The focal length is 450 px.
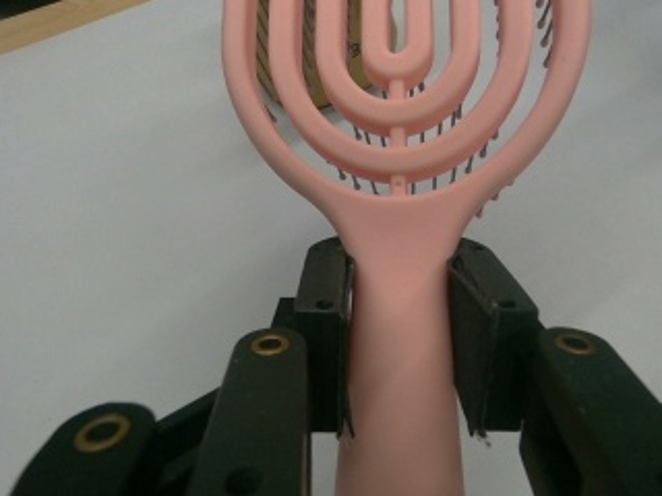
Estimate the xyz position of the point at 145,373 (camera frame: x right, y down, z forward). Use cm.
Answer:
(-7.2, 4.9, 17.8)

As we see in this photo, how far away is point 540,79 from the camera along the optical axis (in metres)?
0.26

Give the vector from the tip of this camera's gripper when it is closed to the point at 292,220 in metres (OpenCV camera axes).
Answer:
(-0.032, -0.021, 0.101)

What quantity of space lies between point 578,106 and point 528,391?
0.23 meters

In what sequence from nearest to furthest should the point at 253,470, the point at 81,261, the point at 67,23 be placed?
the point at 253,470 < the point at 81,261 < the point at 67,23

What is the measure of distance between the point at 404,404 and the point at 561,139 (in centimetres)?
20.7

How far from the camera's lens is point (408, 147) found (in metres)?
0.08

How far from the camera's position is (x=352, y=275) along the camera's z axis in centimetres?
8.1

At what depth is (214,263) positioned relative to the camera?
8.04 inches

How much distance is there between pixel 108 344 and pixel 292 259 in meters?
0.08

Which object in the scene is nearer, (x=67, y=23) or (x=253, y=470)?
(x=253, y=470)

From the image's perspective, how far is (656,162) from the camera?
21.7 cm

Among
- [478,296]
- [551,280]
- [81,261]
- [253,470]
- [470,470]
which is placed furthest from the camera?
[81,261]

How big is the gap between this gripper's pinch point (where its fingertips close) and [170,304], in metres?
0.12

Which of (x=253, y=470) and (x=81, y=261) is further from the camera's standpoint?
(x=81, y=261)

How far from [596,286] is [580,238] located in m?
0.02

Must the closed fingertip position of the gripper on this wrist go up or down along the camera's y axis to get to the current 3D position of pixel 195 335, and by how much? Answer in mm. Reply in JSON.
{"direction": "down", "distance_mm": 28}

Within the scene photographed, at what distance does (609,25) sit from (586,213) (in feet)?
0.54

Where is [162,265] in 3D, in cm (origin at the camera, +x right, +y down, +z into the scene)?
(-7.6, 0.8, 20.6)

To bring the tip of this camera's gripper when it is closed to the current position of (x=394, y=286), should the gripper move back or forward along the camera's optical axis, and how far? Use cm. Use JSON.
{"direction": "back", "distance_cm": 3.2}

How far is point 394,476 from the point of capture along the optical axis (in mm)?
74

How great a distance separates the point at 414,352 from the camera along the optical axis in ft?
0.25

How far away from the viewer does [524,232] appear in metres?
0.20

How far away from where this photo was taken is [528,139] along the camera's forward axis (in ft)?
0.26

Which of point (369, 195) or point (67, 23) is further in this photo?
point (67, 23)

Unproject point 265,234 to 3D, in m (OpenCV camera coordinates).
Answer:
(-0.030, -0.006, 0.211)

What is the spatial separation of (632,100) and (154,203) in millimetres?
264
